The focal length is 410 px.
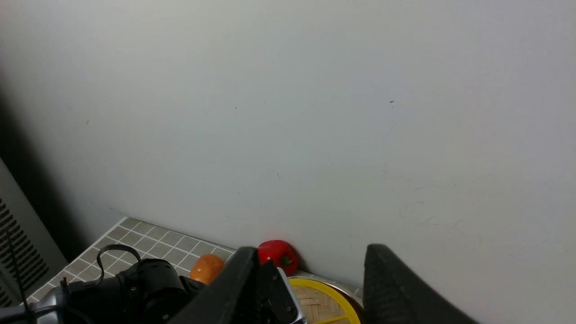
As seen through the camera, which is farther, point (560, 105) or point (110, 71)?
point (110, 71)

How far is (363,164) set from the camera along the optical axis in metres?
0.627

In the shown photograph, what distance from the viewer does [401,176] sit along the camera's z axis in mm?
607

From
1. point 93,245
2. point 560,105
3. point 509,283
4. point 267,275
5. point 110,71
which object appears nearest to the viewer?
point 560,105

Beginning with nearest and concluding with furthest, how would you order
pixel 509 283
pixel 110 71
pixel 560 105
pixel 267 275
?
pixel 560 105, pixel 267 275, pixel 509 283, pixel 110 71

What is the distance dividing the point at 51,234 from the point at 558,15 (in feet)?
5.212

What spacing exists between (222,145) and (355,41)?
0.338 meters

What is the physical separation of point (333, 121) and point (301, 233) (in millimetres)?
276

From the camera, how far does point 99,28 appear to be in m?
0.734

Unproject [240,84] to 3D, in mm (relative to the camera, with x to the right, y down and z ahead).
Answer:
(-89, -136, 651)

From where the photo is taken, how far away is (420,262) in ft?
2.245

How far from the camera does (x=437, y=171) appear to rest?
22.56 inches

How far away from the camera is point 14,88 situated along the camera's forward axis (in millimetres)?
1001

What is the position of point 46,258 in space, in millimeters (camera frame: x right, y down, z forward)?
(-735, 264, 1204)

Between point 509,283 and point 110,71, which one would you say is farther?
point 110,71

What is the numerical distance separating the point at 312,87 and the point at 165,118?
0.340 metres

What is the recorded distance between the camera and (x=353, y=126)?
1.958 ft

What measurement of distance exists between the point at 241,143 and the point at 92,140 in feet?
1.473

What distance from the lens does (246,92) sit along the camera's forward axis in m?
0.656

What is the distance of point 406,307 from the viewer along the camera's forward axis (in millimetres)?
82

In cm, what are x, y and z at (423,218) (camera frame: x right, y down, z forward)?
(19.6, 7.7, 63.2)

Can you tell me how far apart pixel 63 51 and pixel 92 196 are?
0.451 metres
